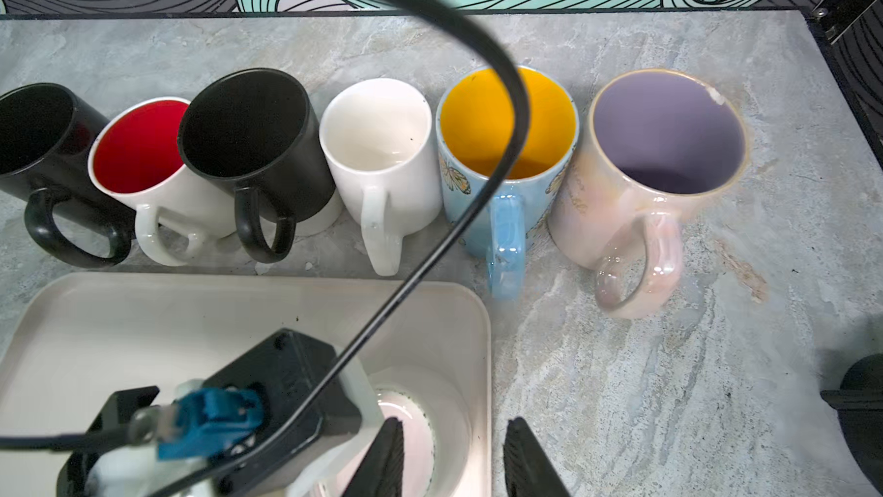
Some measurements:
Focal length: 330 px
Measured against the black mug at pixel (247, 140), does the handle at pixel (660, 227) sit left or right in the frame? Right
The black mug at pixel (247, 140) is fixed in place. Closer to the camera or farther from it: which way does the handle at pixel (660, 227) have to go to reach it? Farther
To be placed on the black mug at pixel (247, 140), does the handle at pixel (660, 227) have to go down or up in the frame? Up
